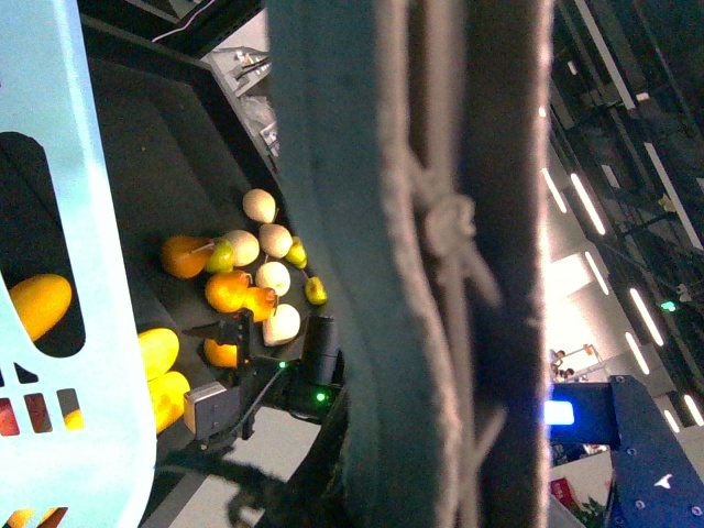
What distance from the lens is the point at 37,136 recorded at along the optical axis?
0.182m

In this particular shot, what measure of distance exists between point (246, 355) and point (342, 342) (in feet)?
1.261

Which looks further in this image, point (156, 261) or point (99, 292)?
point (156, 261)

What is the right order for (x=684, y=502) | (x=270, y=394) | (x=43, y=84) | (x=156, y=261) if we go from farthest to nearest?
(x=156, y=261)
(x=270, y=394)
(x=684, y=502)
(x=43, y=84)

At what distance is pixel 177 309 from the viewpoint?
64.0 cm

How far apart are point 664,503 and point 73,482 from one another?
1.152 feet

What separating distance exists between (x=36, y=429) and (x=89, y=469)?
0.038m

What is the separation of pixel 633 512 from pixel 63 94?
1.306 ft

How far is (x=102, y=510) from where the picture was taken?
0.669 ft

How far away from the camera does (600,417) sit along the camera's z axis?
327 millimetres

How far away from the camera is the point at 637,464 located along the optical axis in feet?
0.988

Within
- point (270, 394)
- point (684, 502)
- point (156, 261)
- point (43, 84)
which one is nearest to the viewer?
point (43, 84)

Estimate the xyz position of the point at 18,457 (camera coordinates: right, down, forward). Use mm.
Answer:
(-167, 93, 218)

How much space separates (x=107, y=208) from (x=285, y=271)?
675 millimetres

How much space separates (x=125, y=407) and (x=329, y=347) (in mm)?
235

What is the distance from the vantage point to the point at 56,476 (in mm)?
214

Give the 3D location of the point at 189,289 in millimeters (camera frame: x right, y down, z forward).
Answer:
(-256, 31, 692)

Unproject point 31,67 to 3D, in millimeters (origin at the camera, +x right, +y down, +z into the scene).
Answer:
(-130, -82, 176)

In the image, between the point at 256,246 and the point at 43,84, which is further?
the point at 256,246

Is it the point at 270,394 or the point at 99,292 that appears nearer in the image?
the point at 99,292

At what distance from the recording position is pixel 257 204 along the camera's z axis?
2.989ft

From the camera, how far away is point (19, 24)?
0.567 ft

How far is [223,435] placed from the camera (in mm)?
374
